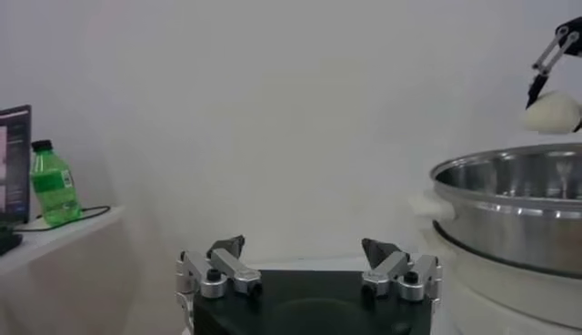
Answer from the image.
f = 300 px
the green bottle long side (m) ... 0.170
